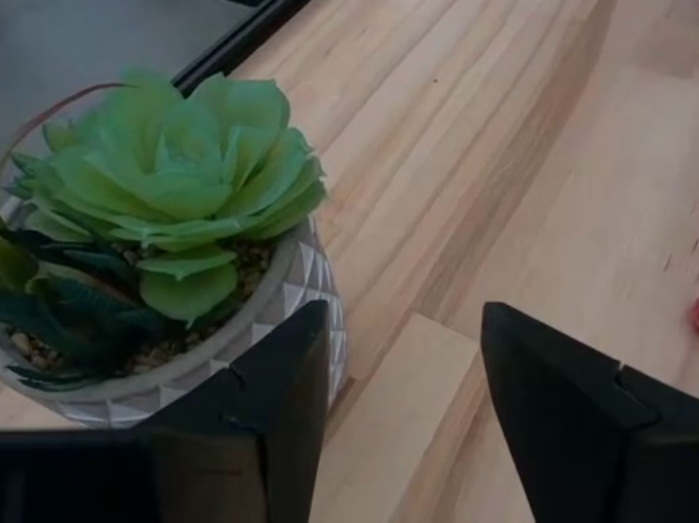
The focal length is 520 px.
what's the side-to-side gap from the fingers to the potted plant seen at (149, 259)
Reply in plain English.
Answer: The left-right offset of the potted plant seen at (149, 259) with respect to the end effector is 7.1 centimetres left.
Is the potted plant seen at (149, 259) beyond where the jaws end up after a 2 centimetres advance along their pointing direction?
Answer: yes
